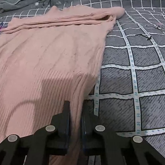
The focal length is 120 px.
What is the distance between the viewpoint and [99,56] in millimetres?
151

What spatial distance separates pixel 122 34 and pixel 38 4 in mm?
518

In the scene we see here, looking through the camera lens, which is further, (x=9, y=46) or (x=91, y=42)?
(x=9, y=46)

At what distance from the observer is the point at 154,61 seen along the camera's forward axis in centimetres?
13.5

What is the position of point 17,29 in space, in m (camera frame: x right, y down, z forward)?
(-0.196, -0.158, 0.305)

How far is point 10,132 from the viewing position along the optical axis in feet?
0.40

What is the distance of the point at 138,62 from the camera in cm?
14.0

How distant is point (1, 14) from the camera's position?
1.697 ft

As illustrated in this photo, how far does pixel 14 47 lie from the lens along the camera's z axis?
0.21 metres

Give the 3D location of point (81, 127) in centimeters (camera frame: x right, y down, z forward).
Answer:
(0.0, 3.2, 8.5)

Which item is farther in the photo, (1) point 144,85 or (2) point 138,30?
(2) point 138,30

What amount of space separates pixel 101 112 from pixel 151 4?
1.602ft

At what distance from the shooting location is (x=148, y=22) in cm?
24.7

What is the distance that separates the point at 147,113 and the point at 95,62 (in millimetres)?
83

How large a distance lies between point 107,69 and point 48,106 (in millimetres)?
78

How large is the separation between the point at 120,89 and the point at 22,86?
0.391 feet

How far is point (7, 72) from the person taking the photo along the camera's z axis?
16.6 centimetres

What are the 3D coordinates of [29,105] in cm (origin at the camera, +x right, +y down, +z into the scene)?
(-6.2, 2.8, 13.1)

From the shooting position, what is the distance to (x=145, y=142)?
64 millimetres

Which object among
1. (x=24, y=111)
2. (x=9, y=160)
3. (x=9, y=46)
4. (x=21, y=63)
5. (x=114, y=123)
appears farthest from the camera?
(x=9, y=46)

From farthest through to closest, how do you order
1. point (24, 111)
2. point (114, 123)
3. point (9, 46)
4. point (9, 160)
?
1. point (9, 46)
2. point (24, 111)
3. point (114, 123)
4. point (9, 160)

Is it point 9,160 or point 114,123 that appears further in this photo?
point 114,123

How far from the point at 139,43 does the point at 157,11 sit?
0.35 m
